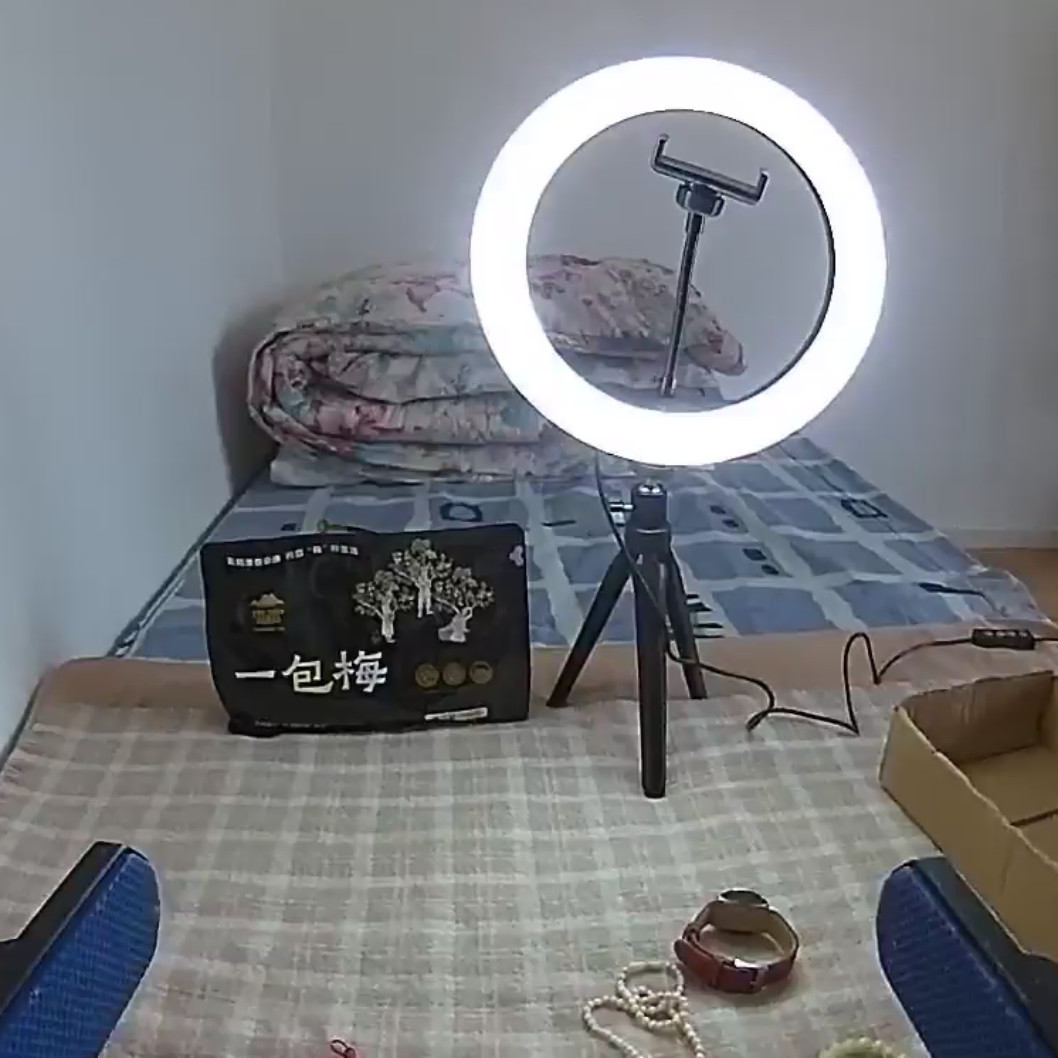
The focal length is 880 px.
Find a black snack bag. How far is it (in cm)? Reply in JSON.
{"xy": [365, 627], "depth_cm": 61.8}
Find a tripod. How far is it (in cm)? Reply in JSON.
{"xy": [651, 577], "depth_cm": 57.8}
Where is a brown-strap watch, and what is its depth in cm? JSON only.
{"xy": [736, 942], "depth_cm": 43.6}
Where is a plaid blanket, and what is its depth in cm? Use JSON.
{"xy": [365, 848], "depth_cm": 51.3}
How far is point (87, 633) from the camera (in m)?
0.764
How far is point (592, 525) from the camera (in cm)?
111.5
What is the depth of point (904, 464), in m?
1.840
